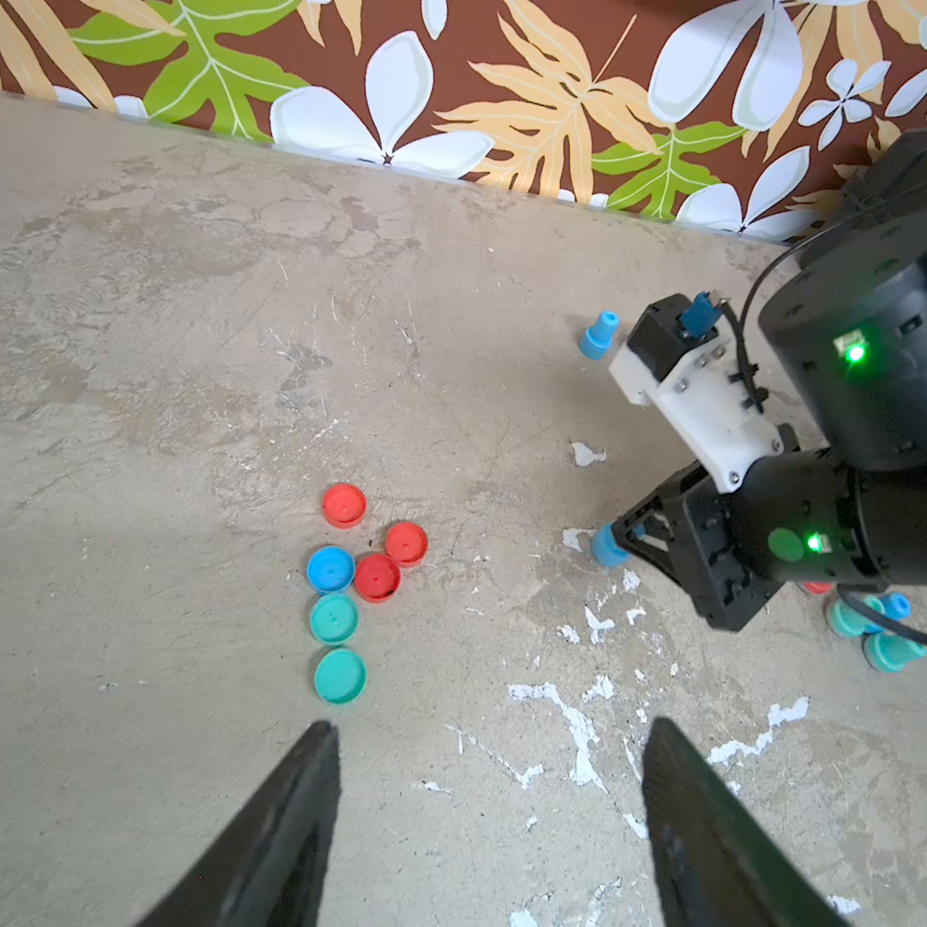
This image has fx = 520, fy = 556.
- fingertip-to-small round blue plastic cap seen at (331, 565) distance: 9 inches.
